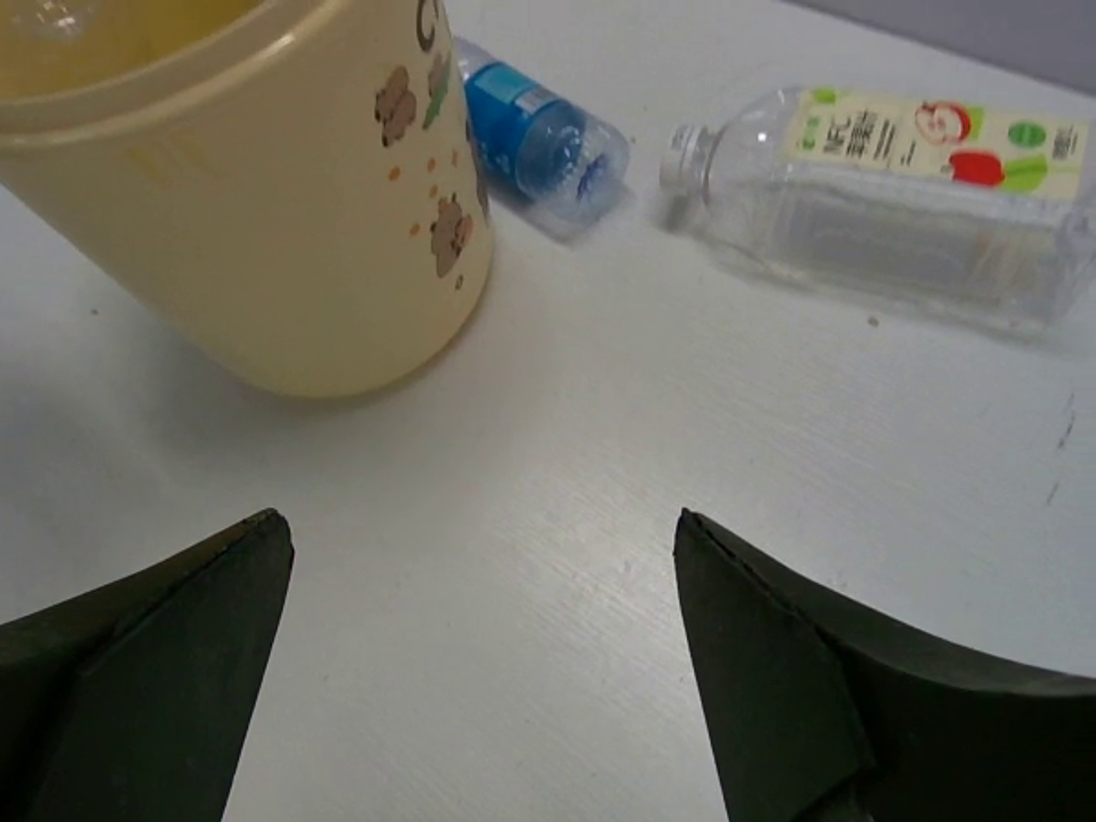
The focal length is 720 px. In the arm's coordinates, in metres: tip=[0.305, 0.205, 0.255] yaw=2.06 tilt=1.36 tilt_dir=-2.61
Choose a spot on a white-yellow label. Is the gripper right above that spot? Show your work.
White-yellow label: at (1029, 154)
Where the gripper would land: (579, 692)
Offset right in the picture ≈ 0.236 m
Offset up in the picture ≈ 0.233 m
Picture right, in the arm's axes = (cos(yaw), sin(yaw)) = (cos(2.06), sin(2.06)) = (-0.470, 0.883)
Picture up, in the arm's axes = (-sin(yaw), cos(yaw)) = (-0.883, -0.470)
Move = offset right × picture right + offset up × picture up = 0.236 × (-0.470, 0.883) + 0.233 × (-0.883, -0.470) = (-0.317, 0.099) m
Target = tip + move = (0.305, 0.205) + (-0.317, 0.099) = (-0.012, 0.304) m
Distance to move = √((-0.317)² + 0.099²) = 0.332 m
Lined up (within 0.02 m)? 0.332 ≥ 0.02, so no
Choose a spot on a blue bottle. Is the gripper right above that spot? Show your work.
Blue bottle: at (550, 150)
Where the gripper would land: (579, 692)
Offset right in the picture ≈ -0.001 m
Offset up in the picture ≈ 0.312 m
Picture right, in the arm's axes = (cos(yaw), sin(yaw)) = (cos(2.06), sin(2.06)) = (-0.470, 0.883)
Picture up, in the arm's axes = (-sin(yaw), cos(yaw)) = (-0.883, -0.470)
Move = offset right × picture right + offset up × picture up = -0.001 × (-0.470, 0.883) + 0.312 × (-0.883, -0.470) = (-0.275, -0.148) m
Target = tip + move = (0.305, 0.205) + (-0.275, -0.148) = (0.030, 0.057) m
Distance to move = √((-0.275)² + (-0.148)²) = 0.312 m
Lined up (within 0.02 m)? 0.312 ≥ 0.02, so no
